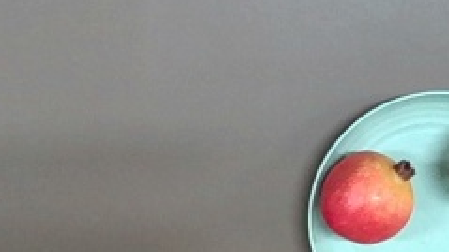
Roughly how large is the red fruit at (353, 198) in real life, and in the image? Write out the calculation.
True span ~ 7.8 cm
Edge pixels: (320, 198), (414, 198)
Span in pixels = 414 - 320 = 94 px
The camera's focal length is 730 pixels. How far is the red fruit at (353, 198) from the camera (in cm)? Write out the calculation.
Depth = focal length * true span / span in pixels = 730 * 7.8 / 94 = 60.6 cm
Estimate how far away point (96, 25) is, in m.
0.66
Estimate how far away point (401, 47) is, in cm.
64.7
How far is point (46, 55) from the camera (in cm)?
66.1
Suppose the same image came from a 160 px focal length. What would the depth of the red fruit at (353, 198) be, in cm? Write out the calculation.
Depth = focal length * true span / span in pixels = 160 * 7.8 / 94 = 13.3 cm
